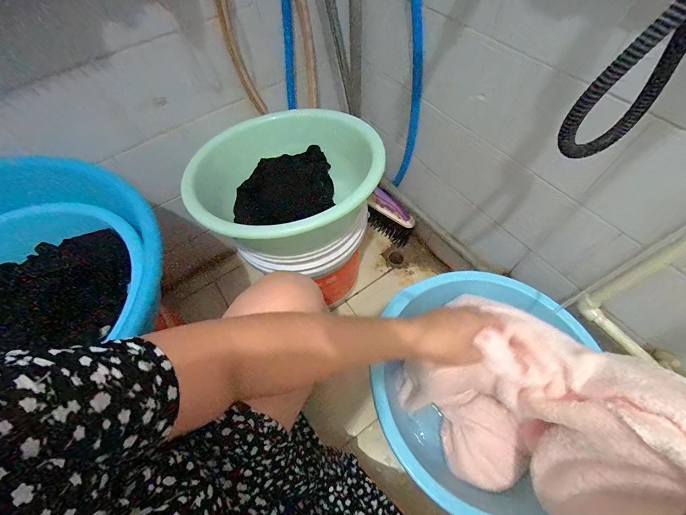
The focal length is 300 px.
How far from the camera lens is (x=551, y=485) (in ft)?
1.185

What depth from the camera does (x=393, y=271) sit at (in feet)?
3.107

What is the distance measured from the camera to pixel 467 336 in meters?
0.350

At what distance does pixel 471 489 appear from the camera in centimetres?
46.2

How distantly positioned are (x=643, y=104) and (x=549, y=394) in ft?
1.053

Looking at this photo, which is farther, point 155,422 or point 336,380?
point 336,380

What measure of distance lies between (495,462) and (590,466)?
0.476 feet

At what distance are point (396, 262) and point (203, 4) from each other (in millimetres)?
748

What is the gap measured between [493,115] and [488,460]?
558mm

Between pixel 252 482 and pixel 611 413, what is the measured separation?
39.1 centimetres

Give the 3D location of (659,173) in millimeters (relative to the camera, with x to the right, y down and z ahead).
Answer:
(387, -102, 369)

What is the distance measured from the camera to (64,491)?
0.538 ft

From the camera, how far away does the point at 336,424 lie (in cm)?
73.4

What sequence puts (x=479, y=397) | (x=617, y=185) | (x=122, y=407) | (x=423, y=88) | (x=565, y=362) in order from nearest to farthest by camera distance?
(x=122, y=407)
(x=565, y=362)
(x=617, y=185)
(x=479, y=397)
(x=423, y=88)

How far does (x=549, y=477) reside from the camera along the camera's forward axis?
36.7 cm

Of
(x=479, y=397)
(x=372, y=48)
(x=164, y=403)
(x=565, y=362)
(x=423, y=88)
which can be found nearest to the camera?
(x=164, y=403)

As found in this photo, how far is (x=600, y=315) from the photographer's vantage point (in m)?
0.523

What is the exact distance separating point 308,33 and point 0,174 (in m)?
0.573

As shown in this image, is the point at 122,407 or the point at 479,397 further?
the point at 479,397

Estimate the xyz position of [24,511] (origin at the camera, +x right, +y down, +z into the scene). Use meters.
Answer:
(-0.155, 0.124, 0.147)

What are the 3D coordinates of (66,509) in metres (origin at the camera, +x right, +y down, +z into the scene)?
(-0.148, 0.135, 0.161)

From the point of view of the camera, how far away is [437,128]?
646 mm

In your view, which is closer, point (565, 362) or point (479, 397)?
point (565, 362)
